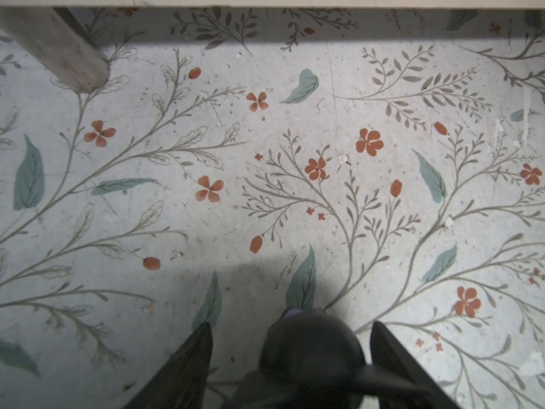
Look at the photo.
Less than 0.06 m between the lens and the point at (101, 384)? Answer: no
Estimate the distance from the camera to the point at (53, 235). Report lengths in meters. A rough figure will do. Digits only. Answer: 0.12
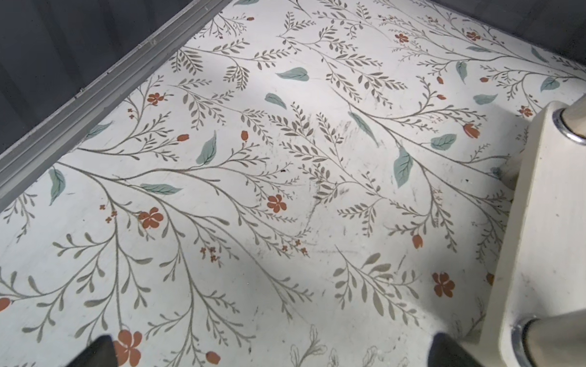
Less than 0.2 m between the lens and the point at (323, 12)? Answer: no
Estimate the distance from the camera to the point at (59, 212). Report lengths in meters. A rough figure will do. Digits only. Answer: 0.22
